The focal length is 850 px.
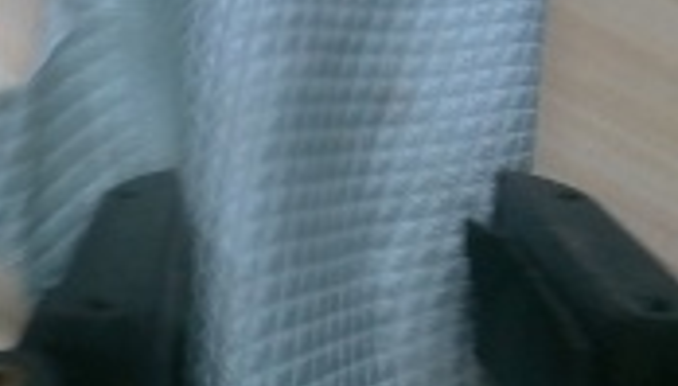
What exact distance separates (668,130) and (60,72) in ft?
0.327

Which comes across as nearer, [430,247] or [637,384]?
[637,384]

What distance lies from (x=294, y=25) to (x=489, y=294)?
0.036 meters

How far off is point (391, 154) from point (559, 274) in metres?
0.027

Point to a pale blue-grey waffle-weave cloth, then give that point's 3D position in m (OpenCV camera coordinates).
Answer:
[313,21], at (-0.003, -0.019, 0.094)

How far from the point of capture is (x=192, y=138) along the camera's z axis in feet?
0.295

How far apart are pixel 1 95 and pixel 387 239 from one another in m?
0.049

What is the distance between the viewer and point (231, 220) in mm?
85

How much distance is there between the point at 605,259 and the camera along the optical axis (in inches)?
3.14

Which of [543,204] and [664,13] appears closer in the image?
[543,204]

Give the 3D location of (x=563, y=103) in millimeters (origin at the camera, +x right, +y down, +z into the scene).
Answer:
(36, -15, 142)

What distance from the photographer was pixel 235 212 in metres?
0.086

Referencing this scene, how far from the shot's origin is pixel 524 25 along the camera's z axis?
0.115 metres

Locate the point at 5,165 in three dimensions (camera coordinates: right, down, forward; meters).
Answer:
(-0.038, -0.003, 0.093)

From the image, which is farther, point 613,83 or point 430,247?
point 613,83

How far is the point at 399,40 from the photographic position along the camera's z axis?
10.4 cm

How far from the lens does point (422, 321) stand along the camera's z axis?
0.309ft

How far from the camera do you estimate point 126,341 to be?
0.066m
